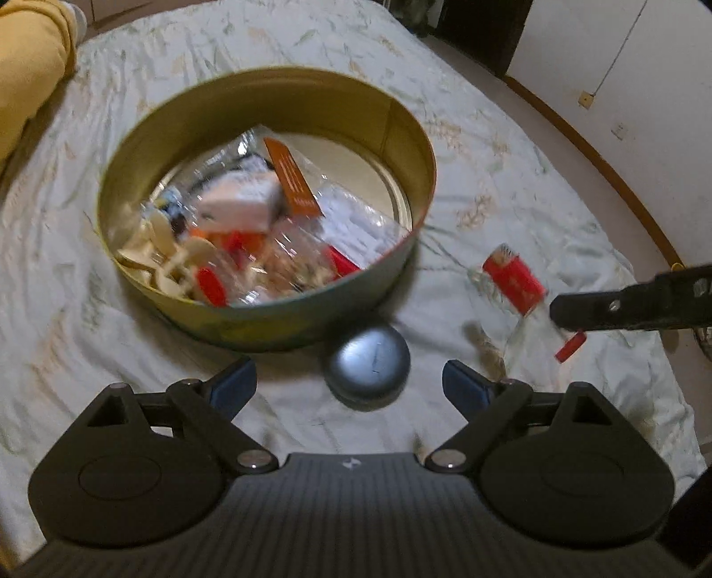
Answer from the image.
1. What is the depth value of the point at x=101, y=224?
18.1cm
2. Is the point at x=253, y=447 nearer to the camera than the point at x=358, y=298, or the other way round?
the point at x=253, y=447
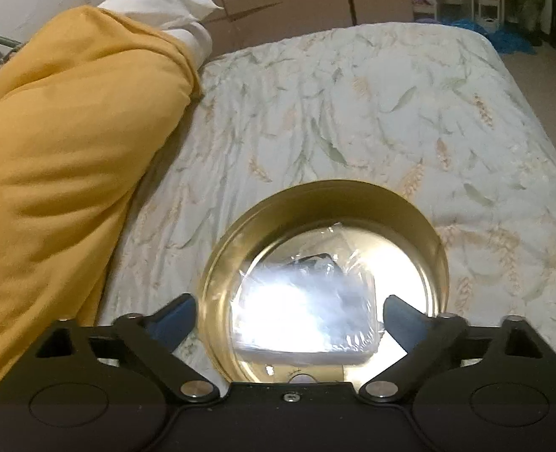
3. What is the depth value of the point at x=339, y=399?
5.5cm
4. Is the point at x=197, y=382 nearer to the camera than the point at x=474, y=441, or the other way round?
the point at x=474, y=441
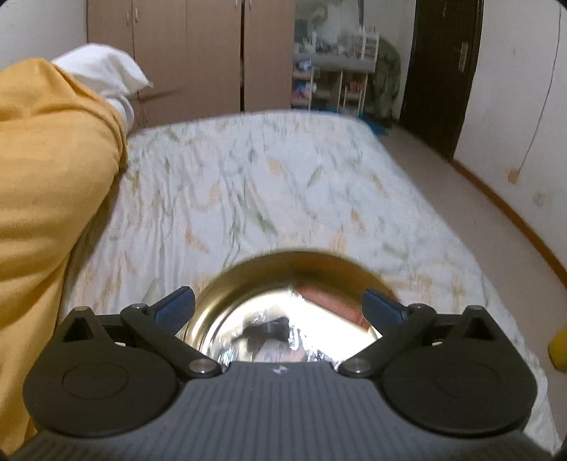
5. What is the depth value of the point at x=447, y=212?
150.0cm
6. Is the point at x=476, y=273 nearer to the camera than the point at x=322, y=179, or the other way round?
the point at x=476, y=273
